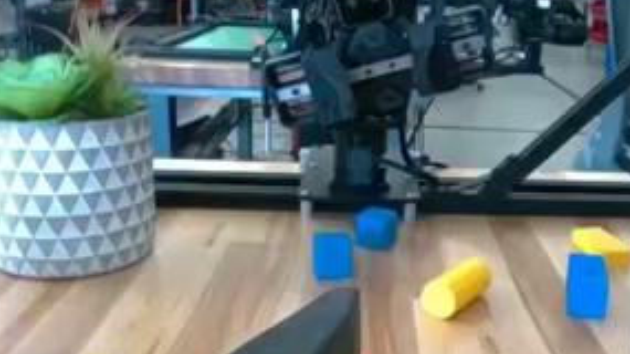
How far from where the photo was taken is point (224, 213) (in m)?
0.77

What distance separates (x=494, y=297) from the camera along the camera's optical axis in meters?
0.57

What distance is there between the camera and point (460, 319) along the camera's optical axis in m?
0.54

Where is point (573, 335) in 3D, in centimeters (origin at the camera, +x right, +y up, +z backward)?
(19.2, -11.8, -50.7)

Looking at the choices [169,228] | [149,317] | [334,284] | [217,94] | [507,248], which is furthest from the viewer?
[217,94]

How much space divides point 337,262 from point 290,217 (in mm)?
153

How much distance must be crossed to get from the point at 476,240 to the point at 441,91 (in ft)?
0.62

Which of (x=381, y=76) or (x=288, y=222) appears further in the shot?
(x=288, y=222)

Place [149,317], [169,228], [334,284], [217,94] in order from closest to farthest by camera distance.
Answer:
[149,317] → [334,284] → [169,228] → [217,94]

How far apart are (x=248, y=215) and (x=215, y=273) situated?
0.14 meters

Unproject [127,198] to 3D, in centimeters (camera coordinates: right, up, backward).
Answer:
(-15.0, -1.8, -62.3)

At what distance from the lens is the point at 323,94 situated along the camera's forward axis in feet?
2.29

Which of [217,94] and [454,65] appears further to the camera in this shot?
[217,94]

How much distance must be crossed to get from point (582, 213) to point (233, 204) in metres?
0.38

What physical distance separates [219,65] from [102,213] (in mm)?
1309

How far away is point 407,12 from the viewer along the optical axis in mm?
649

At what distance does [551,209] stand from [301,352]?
72.4 centimetres

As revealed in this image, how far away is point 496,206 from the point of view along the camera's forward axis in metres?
0.76

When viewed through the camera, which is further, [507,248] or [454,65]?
[507,248]

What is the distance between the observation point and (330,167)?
819mm

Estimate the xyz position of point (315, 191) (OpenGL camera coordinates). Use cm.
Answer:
(0.3, -1.5, -76.0)

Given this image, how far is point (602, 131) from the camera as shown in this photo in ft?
7.39

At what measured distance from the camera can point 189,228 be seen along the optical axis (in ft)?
2.39
